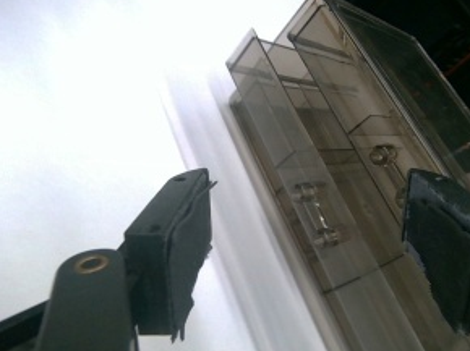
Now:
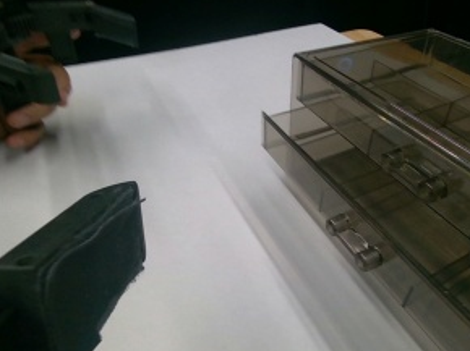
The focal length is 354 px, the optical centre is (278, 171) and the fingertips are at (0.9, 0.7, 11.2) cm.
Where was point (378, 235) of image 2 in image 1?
[342, 215]
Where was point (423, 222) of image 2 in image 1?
[366, 200]
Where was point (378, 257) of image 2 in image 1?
[335, 237]
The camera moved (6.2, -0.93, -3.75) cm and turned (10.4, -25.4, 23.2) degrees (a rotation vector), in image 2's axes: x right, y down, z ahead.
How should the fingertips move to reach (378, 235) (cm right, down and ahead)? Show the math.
In image 1: (342, 215)
Lens distortion: small
Corrected for the turn = (342, 215) rotated by (-10.4, 25.4, -23.2) degrees = (566, 225)
Shift in x = 566 - 378 = 188 px
Pixels from centre = 566 - 278 = 288 px
Depth = (focal length · move right - pixels from centre · move ahead) / shift = (354 · 6.2 - 288 · (-3.75)) / 188 = (2194.8 - (-1080)) / 188 = 3274.8 / 188 = 17.4 cm
Right of the camera = (x - centre x) · depth / focal length = (378 - 278) · 17.4 / 354 = 4.9 cm
Down from the camera = (y - centre y) · depth / focal length = (235 - 171) · 17.4 / 354 = 3.1 cm
Offset = (right, down, depth) - fingertips = (4.9, 3.1, 17.4) - (0.9, 0.7, 11.2) = (4.0, 2.4, 6.2) cm
Would closing now pinch that exact spot? no
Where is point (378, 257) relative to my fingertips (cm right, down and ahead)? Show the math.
In image 1: (335, 237)
Lens distortion: small
Corrected for the turn = (335, 237) rotated by (-10.4, 25.4, -23.2) degrees = (571, 255)
Shift in x = 571 - 378 = 193 px
Pixels from centre = 571 - 278 = 293 px
Depth = (focal length · move right - pixels from centre · move ahead) / shift = (354 · 6.2 - 293 · (-3.75)) / 193 = (2194.8 - (-1098.75)) / 193 = 3293.55 / 193 = 17.1 cm
Right of the camera = (x - centre x) · depth / focal length = (378 - 278) · 17.1 / 354 = 4.8 cm
Down from the camera = (y - centre y) · depth / focal length = (257 - 171) · 17.1 / 354 = 4.2 cm
Offset = (right, down, depth) - fingertips = (4.8, 4.2, 17.1) - (0.9, 0.7, 11.2) = (3.9, 3.5, 5.9) cm
Would closing now pinch that exact spot? no
